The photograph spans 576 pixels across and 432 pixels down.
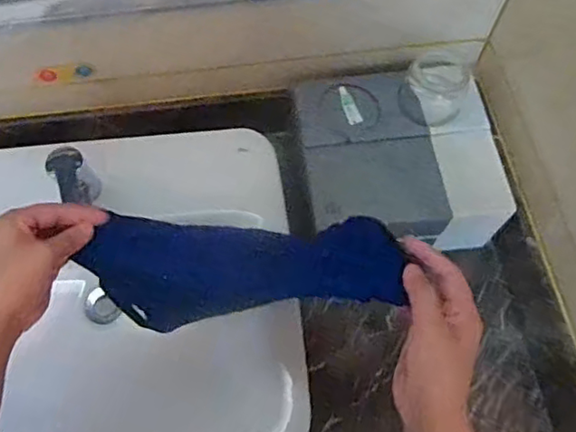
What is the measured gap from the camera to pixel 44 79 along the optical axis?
0.76m

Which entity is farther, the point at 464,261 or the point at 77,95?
the point at 464,261

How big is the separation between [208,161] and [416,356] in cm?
44.1

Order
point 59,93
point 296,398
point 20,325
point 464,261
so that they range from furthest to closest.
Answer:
point 464,261
point 59,93
point 296,398
point 20,325

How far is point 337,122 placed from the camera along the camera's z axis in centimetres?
81.2

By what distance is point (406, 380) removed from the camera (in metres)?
0.48

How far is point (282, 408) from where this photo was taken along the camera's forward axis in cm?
71.7

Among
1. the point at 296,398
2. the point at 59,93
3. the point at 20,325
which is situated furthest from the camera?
the point at 59,93

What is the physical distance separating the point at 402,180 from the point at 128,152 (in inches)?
14.73

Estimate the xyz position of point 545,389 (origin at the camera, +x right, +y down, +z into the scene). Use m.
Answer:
(0.317, 0.213, 0.788)

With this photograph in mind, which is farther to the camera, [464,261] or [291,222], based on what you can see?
[464,261]

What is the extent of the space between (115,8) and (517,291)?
0.64 metres

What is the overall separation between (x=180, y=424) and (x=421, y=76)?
0.54 m

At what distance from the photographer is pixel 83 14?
64.1cm

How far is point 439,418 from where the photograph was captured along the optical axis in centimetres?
46.8

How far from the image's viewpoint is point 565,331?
2.549 feet

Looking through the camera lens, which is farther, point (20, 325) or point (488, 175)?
point (488, 175)

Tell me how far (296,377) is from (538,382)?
0.31 metres

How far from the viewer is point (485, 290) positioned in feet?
2.87

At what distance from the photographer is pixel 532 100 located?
77.3cm

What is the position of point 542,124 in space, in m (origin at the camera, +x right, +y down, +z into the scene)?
(0.314, -0.116, 0.762)

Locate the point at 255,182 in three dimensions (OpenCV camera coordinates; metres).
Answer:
(-0.046, -0.048, 0.825)

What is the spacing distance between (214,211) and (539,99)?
0.45m
